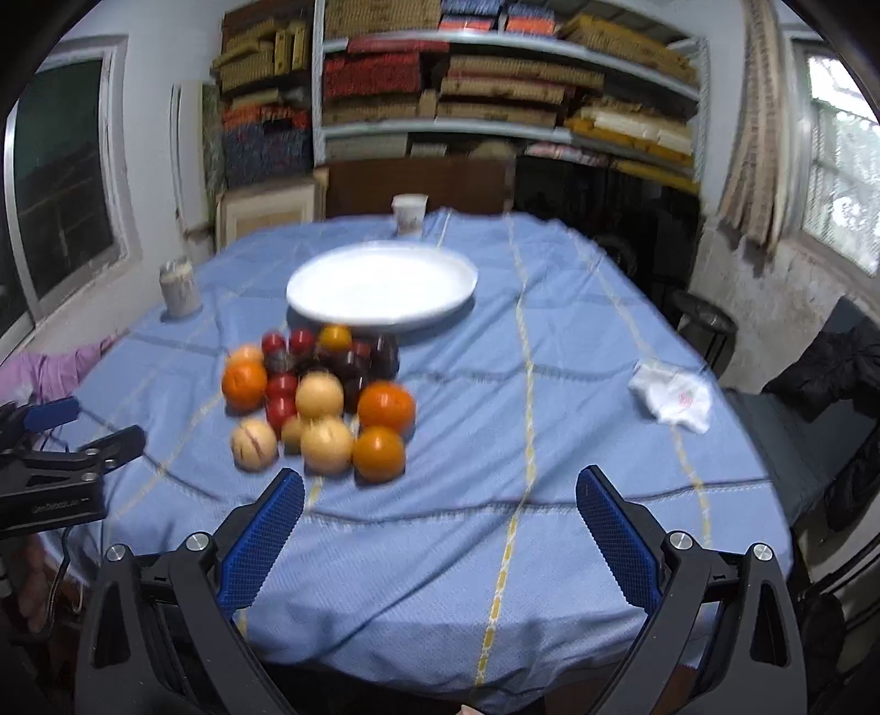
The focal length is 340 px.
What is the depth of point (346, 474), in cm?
23.6
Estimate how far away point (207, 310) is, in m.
0.45
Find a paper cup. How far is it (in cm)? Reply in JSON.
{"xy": [407, 207], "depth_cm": 64.1}
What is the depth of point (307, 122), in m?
1.28
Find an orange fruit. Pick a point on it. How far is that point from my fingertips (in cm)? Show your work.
Where the fingertips would meet: pixel (444, 468), depth ≈ 12.9 cm
Orange fruit: pixel (377, 455), depth ≈ 22.2 cm
Ahead = object depth - fingertip depth = 22.2 - 12.9 = 9.3 cm
Right of the fingertips ≈ -4.5 cm
Down from the fingertips ≈ 1.8 cm
Straight-line distance = sqrt(ahead^2 + right^2 + down^2) = sqrt(9.3^2 + (-4.5)^2 + 1.8^2) = 10.5 cm
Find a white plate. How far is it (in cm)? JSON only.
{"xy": [380, 284], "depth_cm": 48.4}
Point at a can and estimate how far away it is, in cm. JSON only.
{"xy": [179, 286], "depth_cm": 39.8}
